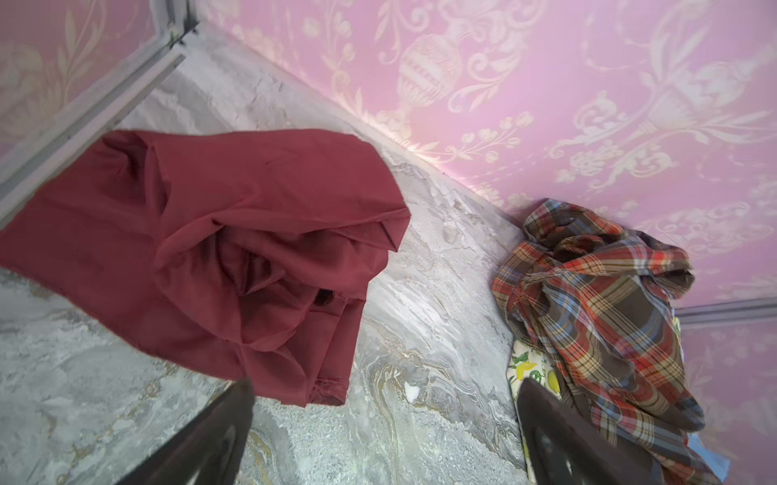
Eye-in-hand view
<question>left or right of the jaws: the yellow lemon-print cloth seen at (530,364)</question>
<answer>right</answer>
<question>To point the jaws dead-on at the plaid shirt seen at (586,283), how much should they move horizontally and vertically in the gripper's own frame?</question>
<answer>right: 30.0 cm / down: 14.9 cm</answer>
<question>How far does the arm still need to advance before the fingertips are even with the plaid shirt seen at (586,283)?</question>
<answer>26.5 cm</answer>
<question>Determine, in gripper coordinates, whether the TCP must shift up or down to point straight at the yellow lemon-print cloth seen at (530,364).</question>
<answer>down</answer>
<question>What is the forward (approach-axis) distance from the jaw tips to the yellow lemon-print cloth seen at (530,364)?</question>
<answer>20.7 cm</answer>
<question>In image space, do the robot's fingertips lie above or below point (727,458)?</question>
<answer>above</answer>
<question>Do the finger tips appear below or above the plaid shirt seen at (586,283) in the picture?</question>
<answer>below</answer>
